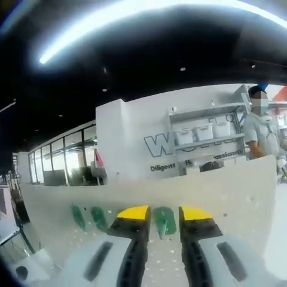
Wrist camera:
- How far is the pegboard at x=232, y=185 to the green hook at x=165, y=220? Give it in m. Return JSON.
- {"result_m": 0.10}
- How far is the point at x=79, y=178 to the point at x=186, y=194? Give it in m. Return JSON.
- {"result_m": 4.31}
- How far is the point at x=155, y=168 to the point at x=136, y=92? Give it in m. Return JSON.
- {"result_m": 1.75}
